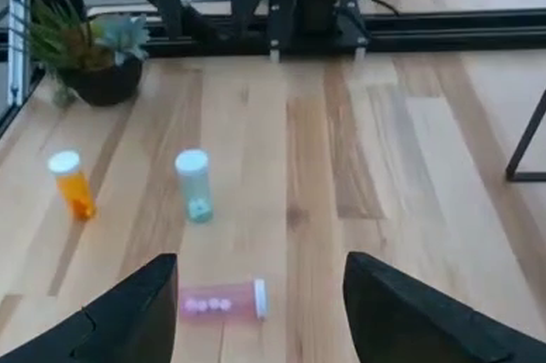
- The white cap located at 65,159 - right of the hand or not?
- No
- How far is the pink bottle from the end effector fingertips (mm)?
- ~238 millimeters
- How far should the end effector advance along its axis to be level with the white cap located at 65,159 (mm)?
- ~269 millimeters
